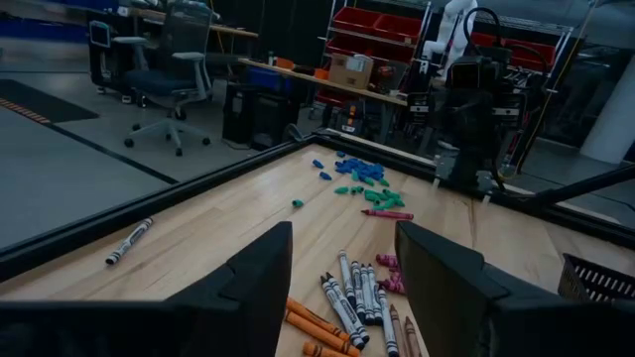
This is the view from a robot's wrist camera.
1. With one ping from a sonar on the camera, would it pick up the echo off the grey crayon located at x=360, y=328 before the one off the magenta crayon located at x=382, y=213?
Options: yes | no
yes
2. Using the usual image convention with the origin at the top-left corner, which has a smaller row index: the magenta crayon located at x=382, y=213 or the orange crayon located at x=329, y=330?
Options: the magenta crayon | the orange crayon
the magenta crayon
